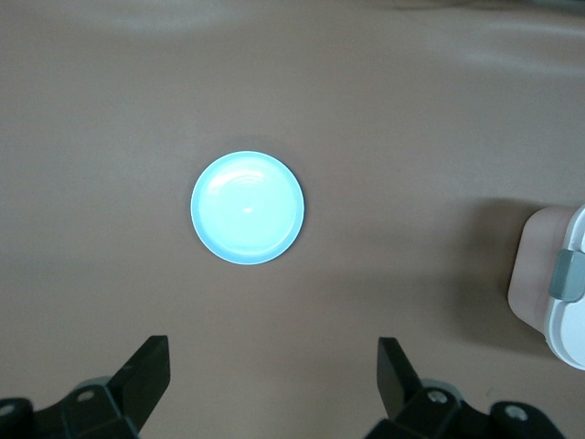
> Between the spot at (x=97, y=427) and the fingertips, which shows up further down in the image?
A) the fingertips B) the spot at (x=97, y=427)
B
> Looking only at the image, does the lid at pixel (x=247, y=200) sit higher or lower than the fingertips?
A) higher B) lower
A
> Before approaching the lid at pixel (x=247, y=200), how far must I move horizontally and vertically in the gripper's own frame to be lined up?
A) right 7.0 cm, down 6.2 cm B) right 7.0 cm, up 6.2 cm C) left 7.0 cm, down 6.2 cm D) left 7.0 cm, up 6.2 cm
D
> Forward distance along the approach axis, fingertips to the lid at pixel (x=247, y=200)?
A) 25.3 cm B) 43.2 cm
B
